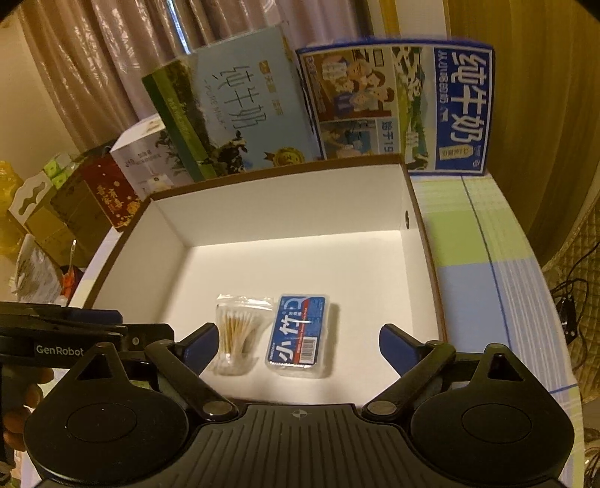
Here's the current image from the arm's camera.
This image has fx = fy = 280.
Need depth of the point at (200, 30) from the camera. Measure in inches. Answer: 34.1 inches
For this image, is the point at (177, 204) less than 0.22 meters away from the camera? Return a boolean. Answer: False
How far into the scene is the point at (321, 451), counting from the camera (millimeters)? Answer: 44 millimeters
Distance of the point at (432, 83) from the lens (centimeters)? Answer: 29.9 centimeters
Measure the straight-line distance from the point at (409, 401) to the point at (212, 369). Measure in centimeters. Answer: 28.0 centimeters
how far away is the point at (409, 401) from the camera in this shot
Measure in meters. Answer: 0.059 meters
